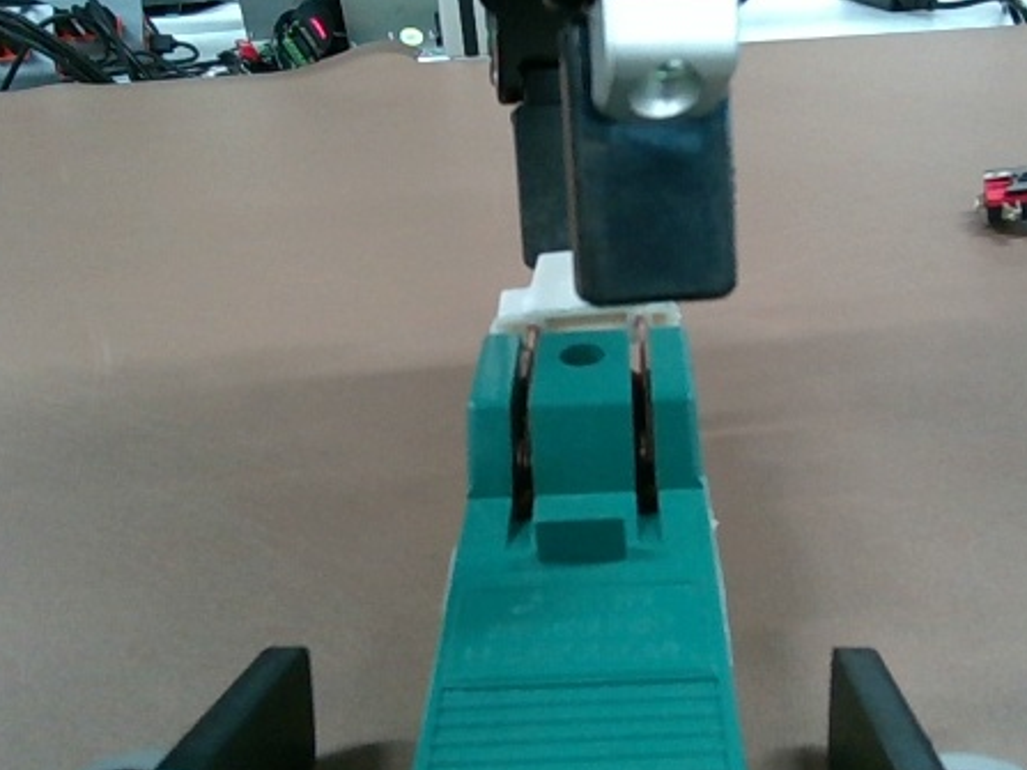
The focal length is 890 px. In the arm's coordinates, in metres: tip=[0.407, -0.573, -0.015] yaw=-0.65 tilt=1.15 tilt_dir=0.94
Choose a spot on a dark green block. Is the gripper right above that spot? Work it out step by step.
Dark green block: pixel (584, 725)
Spot straight below the gripper: (569, 702)
Error right in the image ≈ 0.007 m
Error up in the image ≈ -0.032 m
Image right, in the arm's axes = (cos(yaw), sin(yaw)) = (cos(-0.65), sin(-0.65)) = (0.796, -0.605)
Image up, in the arm's axes = (-sin(yaw), cos(yaw)) = (0.605, 0.796)
Move = error right × image right + error up × image up = 0.007 × (0.796, -0.605) + (-0.032) × (0.605, 0.796) = (-0.014, -0.030) m
New position = tip + move = (0.407, -0.573) + (-0.014, -0.030) = (0.393, -0.603) m
Distance to move = √((-0.014)² + (-0.030)²) = 0.033 m
Lined up (within 0.02 m)? 0.033 ≥ 0.02, so no
